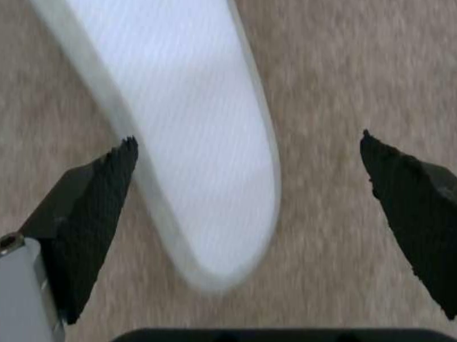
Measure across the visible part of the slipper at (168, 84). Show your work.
Physical span ≈ 9.1 cm
Endpoints: (108, 118), (246, 40)
Span in pixels = sqrt((246 - 108)^2 + (118 - 40)^2) = 159 px
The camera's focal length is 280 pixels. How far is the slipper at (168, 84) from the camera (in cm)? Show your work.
Distance = focal length * physical span / span in pixels = 280 * 9.1 / 159 = 16.0 cm
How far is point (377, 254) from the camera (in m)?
0.213
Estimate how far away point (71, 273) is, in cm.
7.6
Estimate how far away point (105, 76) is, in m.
0.131
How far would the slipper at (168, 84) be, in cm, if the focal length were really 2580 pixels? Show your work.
Distance = focal length * physical span / span in pixels = 2580 * 9.1 / 159 = 147.7 cm
